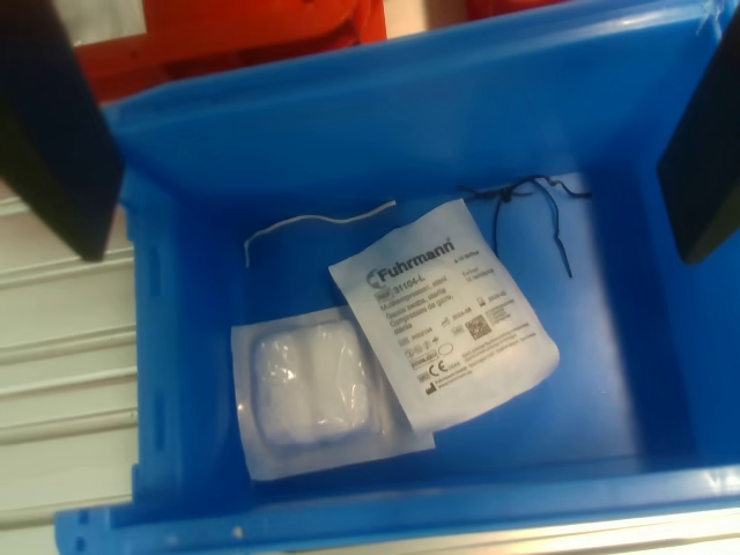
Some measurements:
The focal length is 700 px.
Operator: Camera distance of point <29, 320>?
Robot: about 367 mm
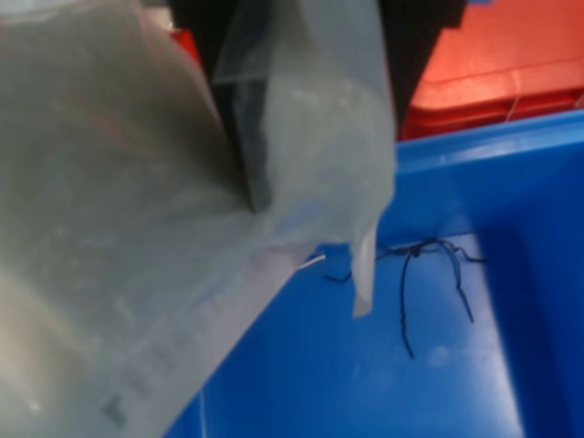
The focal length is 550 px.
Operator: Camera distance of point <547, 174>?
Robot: about 239 mm
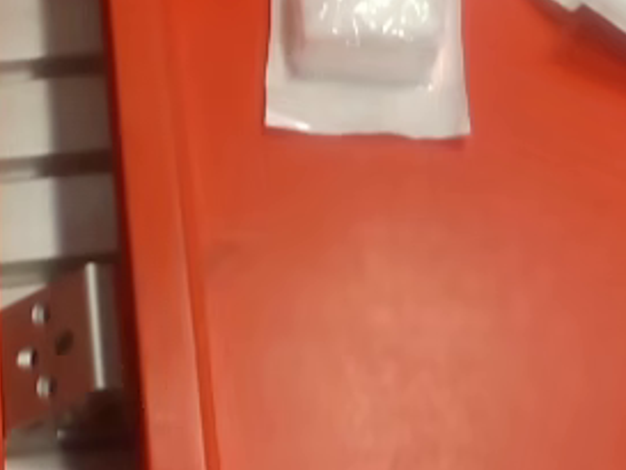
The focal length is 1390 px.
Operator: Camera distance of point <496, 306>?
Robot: about 466 mm
